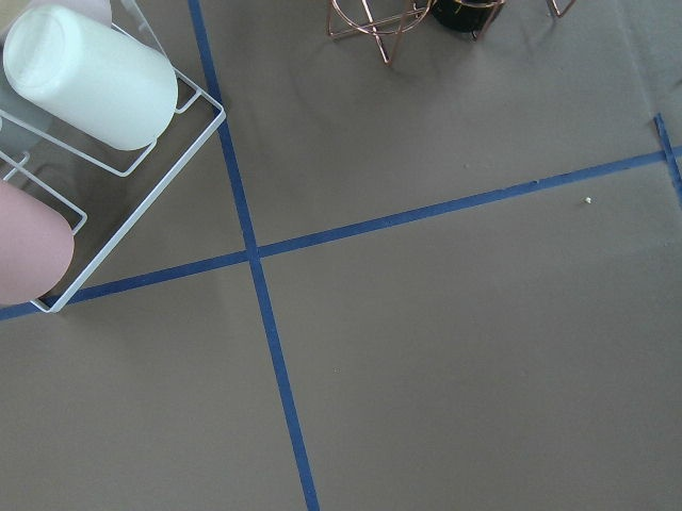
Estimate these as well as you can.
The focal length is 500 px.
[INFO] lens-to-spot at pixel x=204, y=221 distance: 42.7 centimeters
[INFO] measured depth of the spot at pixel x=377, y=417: 42.0 centimeters
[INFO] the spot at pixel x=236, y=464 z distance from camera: 40.7 centimeters
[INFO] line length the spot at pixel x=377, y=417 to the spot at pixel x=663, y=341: 26.7 centimeters
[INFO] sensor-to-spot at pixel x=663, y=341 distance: 44.5 centimeters
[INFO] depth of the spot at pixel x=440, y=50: 45.9 centimeters
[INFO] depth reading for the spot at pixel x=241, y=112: 44.0 centimeters
